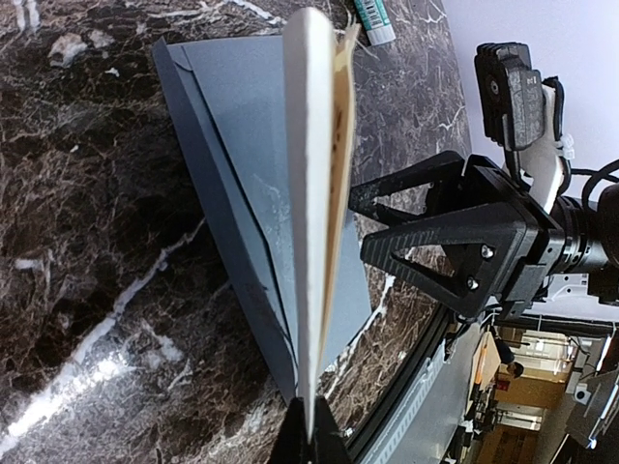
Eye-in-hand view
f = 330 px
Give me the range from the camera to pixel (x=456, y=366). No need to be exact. 0.55 m
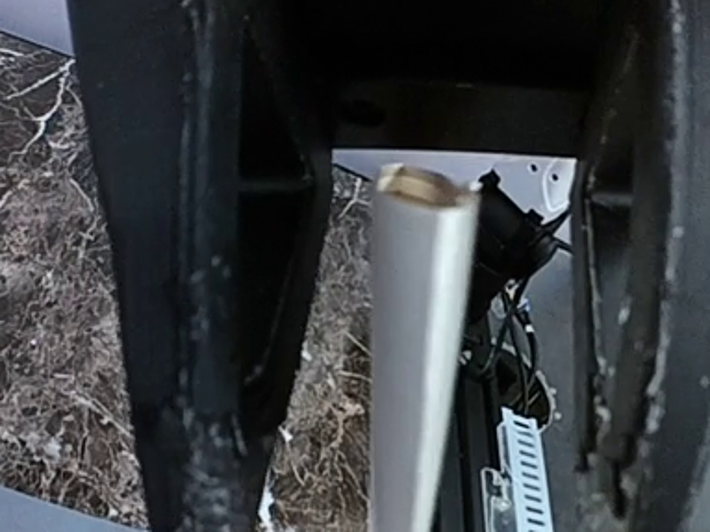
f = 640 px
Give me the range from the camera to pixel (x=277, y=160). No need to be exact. 0.09 m
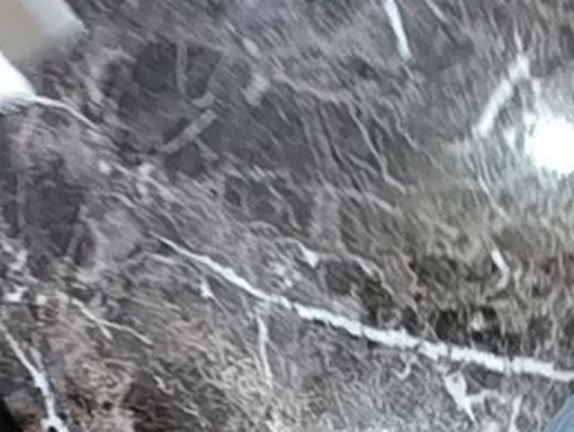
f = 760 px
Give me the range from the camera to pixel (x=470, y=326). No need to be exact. 0.29 m
